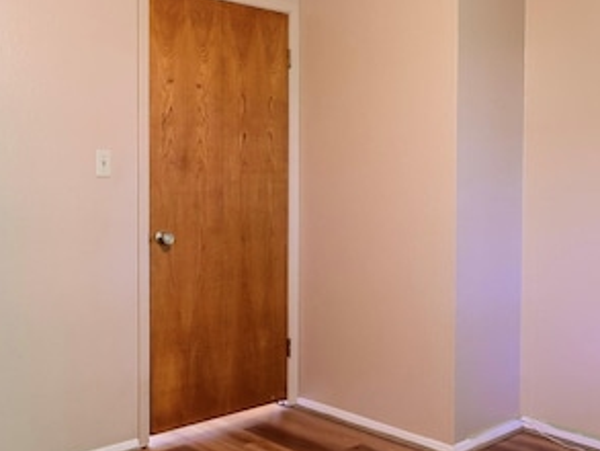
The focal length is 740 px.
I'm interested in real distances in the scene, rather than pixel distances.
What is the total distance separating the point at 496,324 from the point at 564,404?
48cm

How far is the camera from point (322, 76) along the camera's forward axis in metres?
3.69

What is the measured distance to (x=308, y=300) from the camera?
3.84 metres

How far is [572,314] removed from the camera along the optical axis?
10.9 feet

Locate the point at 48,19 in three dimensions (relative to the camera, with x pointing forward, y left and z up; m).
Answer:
(2.93, 0.99, 0.81)

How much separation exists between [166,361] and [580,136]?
2120mm

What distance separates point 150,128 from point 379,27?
1.14 metres

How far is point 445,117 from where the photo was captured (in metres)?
3.12

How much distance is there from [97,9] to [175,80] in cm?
46

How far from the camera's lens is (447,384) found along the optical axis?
3.18 metres

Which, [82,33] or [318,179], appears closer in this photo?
[82,33]

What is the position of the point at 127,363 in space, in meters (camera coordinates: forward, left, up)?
(3.26, 0.74, -0.60)

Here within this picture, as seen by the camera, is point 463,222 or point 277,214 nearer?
point 463,222

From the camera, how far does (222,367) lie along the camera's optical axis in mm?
3619

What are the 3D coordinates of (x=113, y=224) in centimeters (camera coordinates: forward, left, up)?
(317, 79, 1)

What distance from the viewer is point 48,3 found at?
292 cm

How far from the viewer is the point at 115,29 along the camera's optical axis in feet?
10.2

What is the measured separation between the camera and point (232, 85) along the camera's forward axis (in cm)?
354

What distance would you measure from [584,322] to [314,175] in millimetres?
1469

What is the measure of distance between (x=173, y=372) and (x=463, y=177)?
158cm
